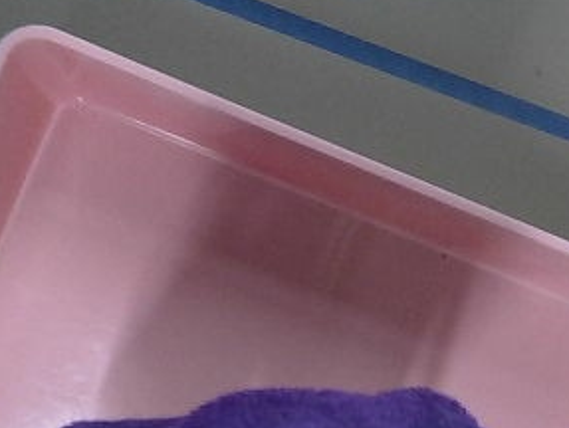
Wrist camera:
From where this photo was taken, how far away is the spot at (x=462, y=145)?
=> 41.4cm
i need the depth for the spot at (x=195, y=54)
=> 39.6cm
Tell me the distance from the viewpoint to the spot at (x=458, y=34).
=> 41.4cm
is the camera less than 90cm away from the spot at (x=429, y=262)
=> yep
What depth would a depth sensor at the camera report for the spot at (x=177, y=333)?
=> 39.1cm
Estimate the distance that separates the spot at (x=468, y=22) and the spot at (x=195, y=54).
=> 12.4cm
